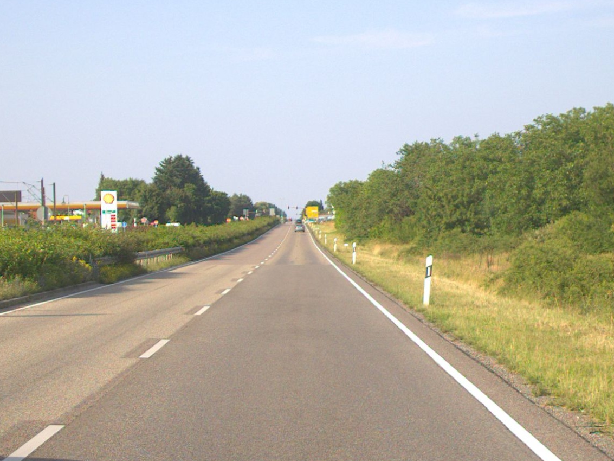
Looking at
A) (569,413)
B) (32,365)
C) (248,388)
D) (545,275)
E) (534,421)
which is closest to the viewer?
(534,421)

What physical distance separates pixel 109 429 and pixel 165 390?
3.59 meters

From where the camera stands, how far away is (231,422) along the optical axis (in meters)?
15.1

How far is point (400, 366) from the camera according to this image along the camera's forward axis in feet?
70.6

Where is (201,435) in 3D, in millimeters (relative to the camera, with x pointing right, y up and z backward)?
(-804, -1547, -14110)

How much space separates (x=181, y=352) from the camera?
23.9 m

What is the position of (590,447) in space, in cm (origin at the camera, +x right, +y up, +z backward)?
(208, -158, -1361)

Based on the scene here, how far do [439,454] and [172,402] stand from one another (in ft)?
14.2

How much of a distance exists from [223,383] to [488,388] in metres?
2.72

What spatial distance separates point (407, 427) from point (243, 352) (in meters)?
9.36

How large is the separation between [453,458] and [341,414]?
314 centimetres

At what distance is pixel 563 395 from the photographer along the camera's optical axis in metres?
18.2

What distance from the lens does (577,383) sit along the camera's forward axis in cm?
1864

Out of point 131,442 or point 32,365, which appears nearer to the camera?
point 131,442

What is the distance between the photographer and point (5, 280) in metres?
38.8

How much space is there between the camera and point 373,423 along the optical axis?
1497cm

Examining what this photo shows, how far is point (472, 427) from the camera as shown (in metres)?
14.8

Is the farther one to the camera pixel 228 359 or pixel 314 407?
pixel 228 359

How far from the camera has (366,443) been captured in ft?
44.6

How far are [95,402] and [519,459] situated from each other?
207 inches

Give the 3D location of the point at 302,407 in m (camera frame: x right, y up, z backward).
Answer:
(-0.04, -1.55, -16.36)

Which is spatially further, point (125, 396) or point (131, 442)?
point (125, 396)

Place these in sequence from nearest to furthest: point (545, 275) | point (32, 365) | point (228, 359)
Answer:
point (32, 365)
point (228, 359)
point (545, 275)
